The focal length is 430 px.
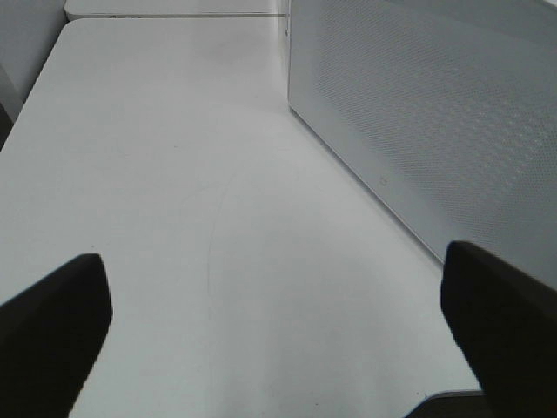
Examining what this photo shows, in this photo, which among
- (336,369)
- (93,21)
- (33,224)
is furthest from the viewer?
(93,21)

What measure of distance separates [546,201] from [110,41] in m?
0.608

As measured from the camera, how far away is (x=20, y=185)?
18.25 inches

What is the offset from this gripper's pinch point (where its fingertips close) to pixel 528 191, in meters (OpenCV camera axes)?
(0.165, -0.031, 0.164)

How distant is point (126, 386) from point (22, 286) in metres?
0.140

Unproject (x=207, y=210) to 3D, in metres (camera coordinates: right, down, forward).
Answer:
(-0.071, 0.021, 0.442)

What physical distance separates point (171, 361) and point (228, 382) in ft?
0.159

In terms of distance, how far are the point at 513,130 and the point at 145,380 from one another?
1.041 feet

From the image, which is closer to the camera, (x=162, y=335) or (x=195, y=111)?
(x=162, y=335)

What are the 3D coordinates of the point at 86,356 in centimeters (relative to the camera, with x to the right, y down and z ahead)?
(-4.7, 4.1, 10.8)

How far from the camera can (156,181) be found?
0.468 m

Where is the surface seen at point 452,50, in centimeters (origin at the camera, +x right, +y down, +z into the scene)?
(12.0, -9.5, 29.6)

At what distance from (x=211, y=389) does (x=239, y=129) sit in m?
0.298

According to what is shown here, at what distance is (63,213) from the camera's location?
0.439m

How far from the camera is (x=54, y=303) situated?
0.305 ft

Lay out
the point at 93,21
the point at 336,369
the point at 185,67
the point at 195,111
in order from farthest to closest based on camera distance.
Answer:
the point at 93,21 > the point at 185,67 > the point at 195,111 > the point at 336,369

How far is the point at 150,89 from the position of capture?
0.574 meters

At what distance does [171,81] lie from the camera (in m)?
0.586

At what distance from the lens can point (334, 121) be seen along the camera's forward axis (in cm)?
46.4

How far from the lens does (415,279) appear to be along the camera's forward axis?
39.1 cm

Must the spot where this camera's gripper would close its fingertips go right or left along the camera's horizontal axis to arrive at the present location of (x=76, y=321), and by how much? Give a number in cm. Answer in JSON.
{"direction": "left", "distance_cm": 4.7}

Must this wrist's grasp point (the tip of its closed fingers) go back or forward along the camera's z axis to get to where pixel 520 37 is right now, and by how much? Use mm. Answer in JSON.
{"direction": "forward", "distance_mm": 129}

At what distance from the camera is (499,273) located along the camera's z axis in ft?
0.325

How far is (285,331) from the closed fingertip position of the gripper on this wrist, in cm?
25.3

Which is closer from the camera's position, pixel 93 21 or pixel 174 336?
pixel 174 336

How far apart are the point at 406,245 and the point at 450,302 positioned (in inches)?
12.06
